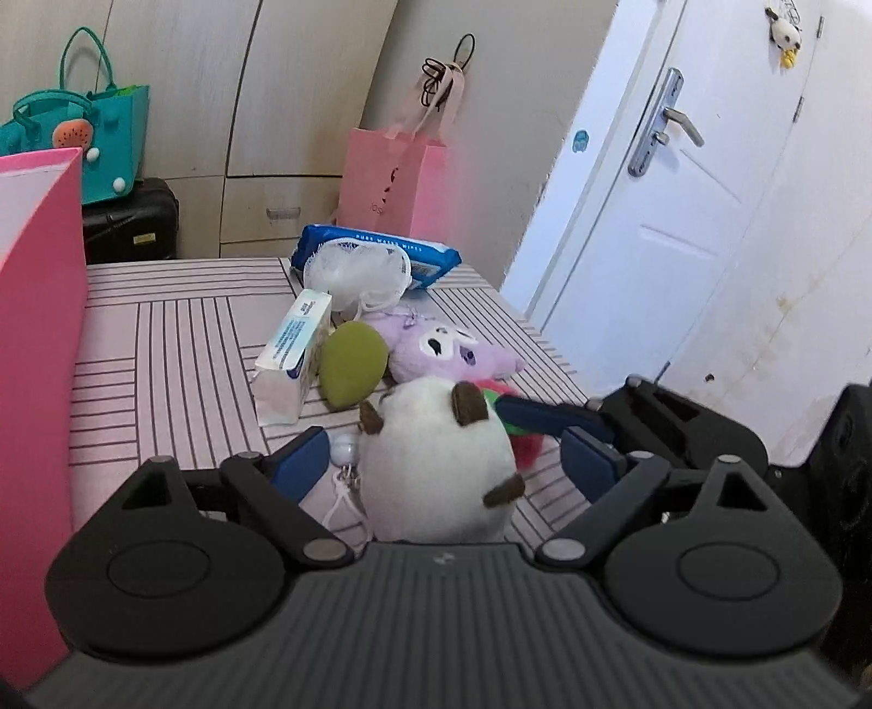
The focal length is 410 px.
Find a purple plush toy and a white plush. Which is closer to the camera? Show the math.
Purple plush toy: at (425, 346), depth ≈ 25.3 cm
White plush: at (428, 468), depth ≈ 14.3 cm
Depths: 14.3 < 25.3
Closer to the camera: white plush
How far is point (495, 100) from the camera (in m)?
0.630
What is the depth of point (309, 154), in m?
0.965
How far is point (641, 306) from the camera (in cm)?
94.8
